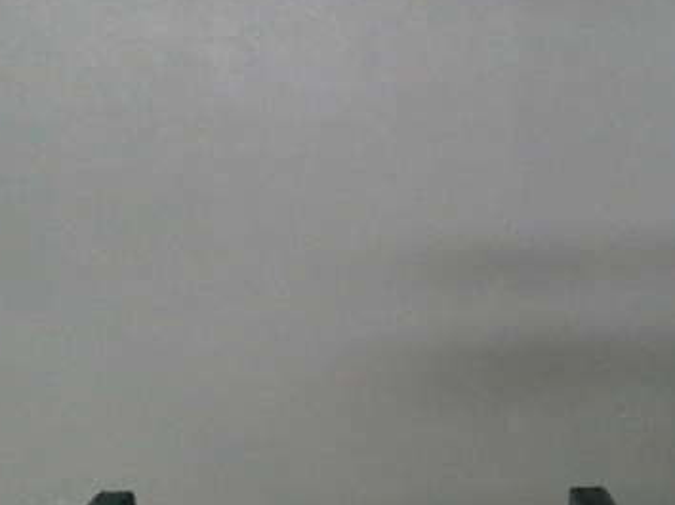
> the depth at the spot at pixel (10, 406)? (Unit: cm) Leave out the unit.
62.2
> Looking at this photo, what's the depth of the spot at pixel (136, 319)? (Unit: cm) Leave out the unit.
59.6
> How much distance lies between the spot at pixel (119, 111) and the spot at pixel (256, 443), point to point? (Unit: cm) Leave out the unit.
28.2
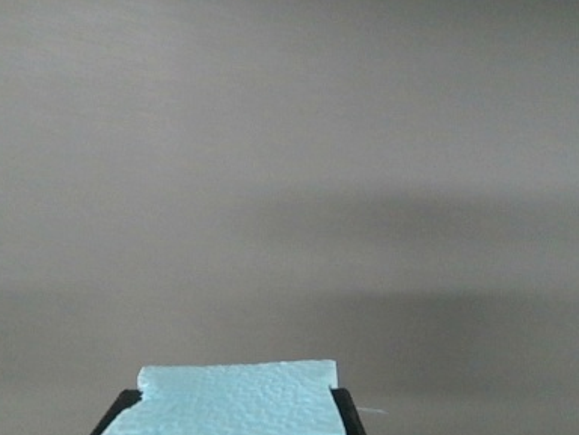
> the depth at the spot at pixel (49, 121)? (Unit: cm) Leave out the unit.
36.2
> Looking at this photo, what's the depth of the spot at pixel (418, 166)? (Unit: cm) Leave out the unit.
37.1
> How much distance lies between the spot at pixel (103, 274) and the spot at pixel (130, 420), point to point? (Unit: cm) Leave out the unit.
26.7
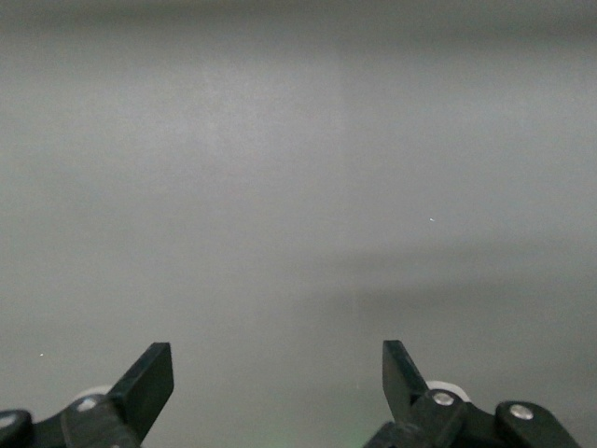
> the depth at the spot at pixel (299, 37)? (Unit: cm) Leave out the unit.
55.7
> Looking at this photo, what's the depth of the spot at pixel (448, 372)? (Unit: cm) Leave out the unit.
64.8
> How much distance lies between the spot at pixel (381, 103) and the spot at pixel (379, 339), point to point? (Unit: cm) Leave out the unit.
40.0
